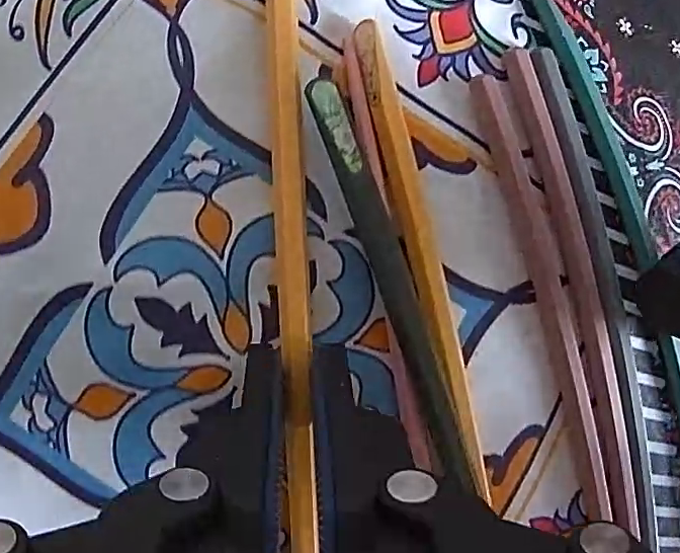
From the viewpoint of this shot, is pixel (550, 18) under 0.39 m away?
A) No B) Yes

B) Yes

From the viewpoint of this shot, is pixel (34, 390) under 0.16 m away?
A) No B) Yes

B) Yes

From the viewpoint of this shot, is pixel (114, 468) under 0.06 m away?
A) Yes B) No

B) No

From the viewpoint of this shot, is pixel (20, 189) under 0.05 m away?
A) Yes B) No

B) No

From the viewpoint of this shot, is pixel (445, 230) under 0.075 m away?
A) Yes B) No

B) No

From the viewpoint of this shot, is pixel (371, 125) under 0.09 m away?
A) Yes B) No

B) No

